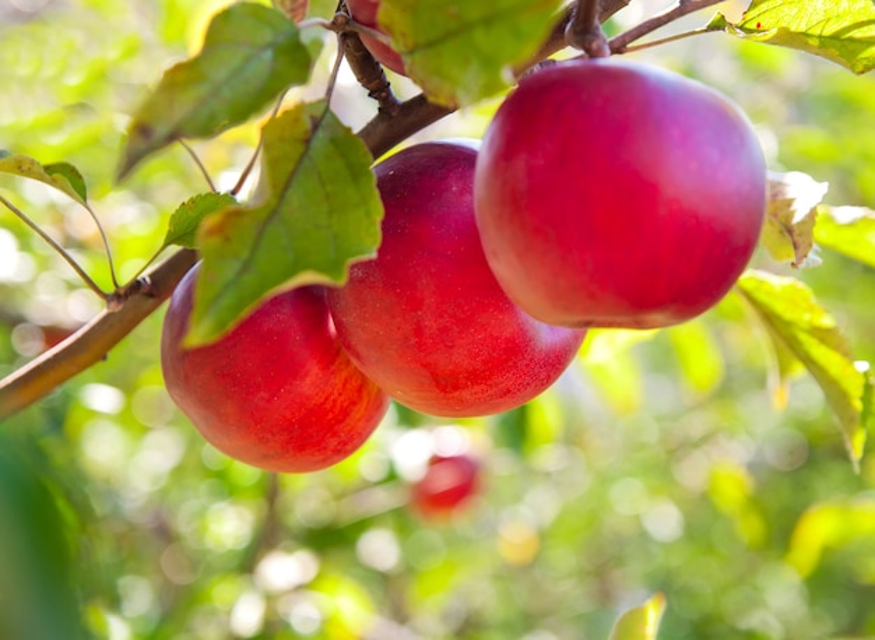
[request] hey which is further back, the green leaf seen at (288,221) or the thin twig seen at (256,151)
Return JSON.
[reply] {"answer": "thin twig"}
[request] Grasp planning: width of the red apple seen at (618,194) (m)? No need to be exact. Return JSON.
[reply] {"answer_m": 0.07}
[request] Find the depth of the red apple seen at (618,194). (Unit: m) No need to be exact. Return JSON.
[reply] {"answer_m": 0.33}
